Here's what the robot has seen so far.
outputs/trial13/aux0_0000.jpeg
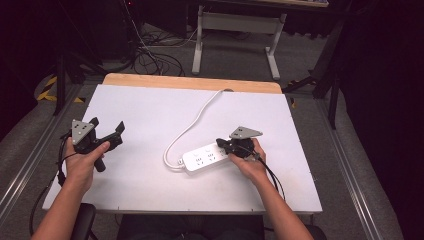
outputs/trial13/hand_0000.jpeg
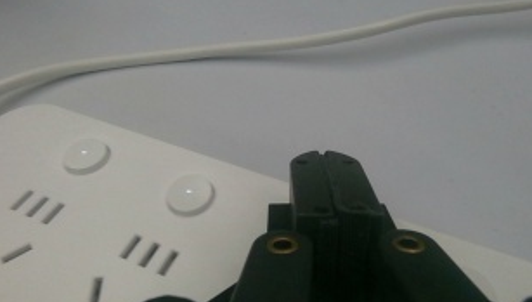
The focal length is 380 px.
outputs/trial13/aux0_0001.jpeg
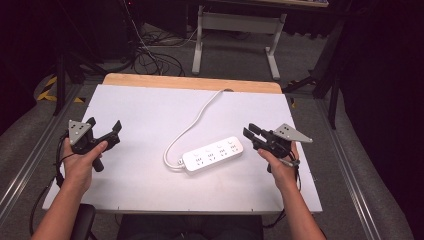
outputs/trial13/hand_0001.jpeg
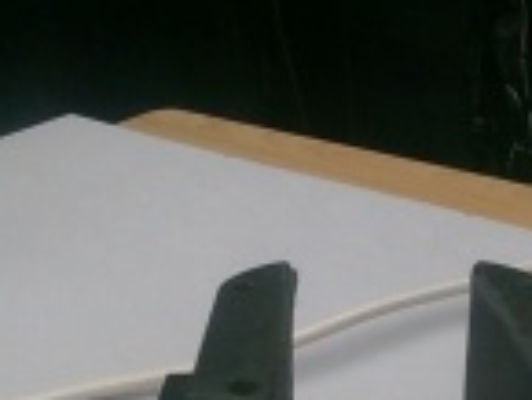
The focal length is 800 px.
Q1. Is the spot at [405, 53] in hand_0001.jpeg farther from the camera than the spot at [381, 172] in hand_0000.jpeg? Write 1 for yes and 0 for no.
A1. 1

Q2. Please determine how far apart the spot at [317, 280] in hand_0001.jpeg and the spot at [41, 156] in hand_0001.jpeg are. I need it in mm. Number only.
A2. 308

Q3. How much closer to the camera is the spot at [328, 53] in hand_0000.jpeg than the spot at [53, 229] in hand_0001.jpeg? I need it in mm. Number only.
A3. 273

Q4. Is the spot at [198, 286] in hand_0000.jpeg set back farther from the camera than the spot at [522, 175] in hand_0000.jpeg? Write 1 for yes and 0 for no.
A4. 0

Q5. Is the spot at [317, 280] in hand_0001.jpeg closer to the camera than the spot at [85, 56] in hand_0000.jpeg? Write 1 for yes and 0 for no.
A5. 0

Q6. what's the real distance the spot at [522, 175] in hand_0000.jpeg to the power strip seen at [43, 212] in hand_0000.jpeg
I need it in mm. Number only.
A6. 190

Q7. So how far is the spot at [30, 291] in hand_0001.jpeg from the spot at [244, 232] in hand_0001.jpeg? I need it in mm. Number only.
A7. 125

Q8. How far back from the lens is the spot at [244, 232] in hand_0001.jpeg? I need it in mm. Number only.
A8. 474

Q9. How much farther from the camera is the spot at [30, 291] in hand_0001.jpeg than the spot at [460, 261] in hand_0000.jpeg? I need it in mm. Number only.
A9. 326

